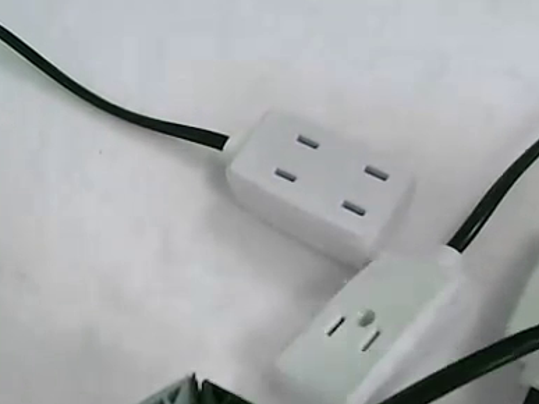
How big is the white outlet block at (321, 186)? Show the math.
Actual size ≈ 4.6 cm
Opposite edges: (234, 140), (390, 223)
Size in pixels = √((390 - 234)² + (223 - 140)²) = 177 px
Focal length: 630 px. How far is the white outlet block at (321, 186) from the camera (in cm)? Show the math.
Distance = focal length · actual size / size in pixels = 630 · 4.6 / 177 = 16.4 cm
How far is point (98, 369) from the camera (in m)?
0.166
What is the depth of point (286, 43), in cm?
18.3
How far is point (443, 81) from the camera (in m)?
0.175
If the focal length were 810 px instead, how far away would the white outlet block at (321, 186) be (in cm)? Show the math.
Distance = focal length · actual size / size in pixels = 810 · 4.6 / 177 = 21.1 cm
